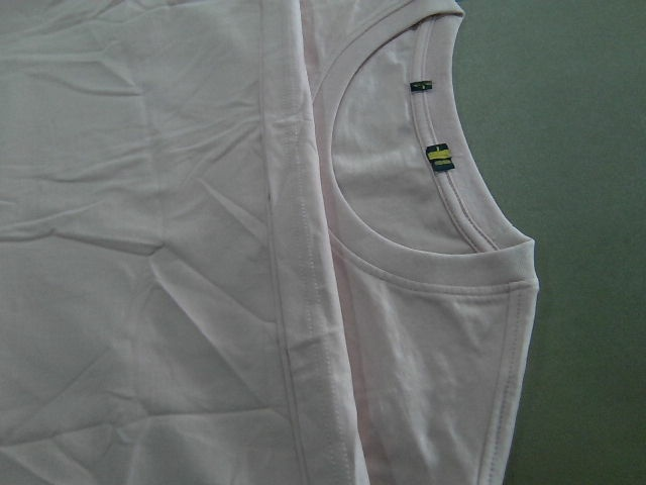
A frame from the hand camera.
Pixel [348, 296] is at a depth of 23.4 cm.
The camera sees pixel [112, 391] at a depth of 23.5 cm.
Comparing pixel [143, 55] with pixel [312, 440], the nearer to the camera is pixel [312, 440].
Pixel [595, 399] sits 20.0 cm from the camera.
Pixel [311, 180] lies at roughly 26.1 cm from the camera.
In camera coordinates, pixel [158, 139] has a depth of 29.1 cm.
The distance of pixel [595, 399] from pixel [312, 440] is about 12.4 cm.
